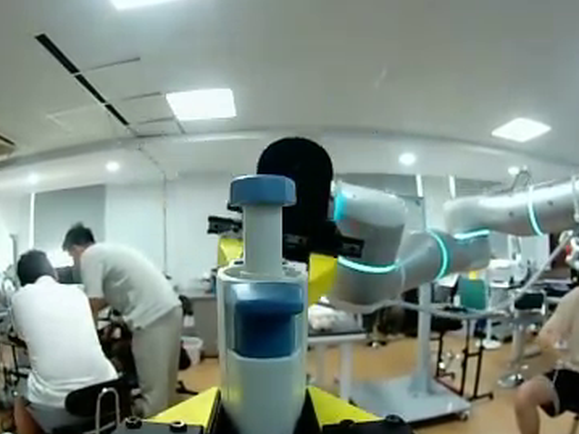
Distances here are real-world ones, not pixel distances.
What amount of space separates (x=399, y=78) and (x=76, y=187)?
526.7cm

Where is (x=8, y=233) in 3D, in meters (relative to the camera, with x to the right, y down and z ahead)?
(-4.739, 0.105, 4.399)

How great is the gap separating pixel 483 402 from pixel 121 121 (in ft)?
13.95

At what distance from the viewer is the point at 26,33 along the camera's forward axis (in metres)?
1.44

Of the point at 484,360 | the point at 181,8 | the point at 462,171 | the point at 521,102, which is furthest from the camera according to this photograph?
the point at 462,171

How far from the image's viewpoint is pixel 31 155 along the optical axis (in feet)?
11.29

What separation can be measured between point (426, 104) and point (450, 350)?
2710 mm

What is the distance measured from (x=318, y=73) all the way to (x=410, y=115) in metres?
1.36

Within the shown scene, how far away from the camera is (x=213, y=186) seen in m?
5.34

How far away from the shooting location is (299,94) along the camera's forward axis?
3.08m

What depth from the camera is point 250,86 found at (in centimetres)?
287.3

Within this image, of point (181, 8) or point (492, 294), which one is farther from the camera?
point (492, 294)

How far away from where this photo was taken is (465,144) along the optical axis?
420.3cm

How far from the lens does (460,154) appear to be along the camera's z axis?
4479 millimetres

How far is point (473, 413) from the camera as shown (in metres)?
1.94

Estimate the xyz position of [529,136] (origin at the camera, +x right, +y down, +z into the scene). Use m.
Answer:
(3.161, -1.162, 3.621)

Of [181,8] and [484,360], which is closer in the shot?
[181,8]

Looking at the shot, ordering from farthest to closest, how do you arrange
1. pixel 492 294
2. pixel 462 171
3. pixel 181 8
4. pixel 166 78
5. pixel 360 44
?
pixel 462 171
pixel 492 294
pixel 166 78
pixel 360 44
pixel 181 8

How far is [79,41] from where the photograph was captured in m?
1.74

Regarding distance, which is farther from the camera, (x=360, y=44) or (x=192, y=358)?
(x=192, y=358)

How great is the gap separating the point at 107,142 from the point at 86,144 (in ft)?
0.95

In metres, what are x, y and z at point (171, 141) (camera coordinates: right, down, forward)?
(-1.334, -0.904, 3.738)

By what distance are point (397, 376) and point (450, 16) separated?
3083 millimetres
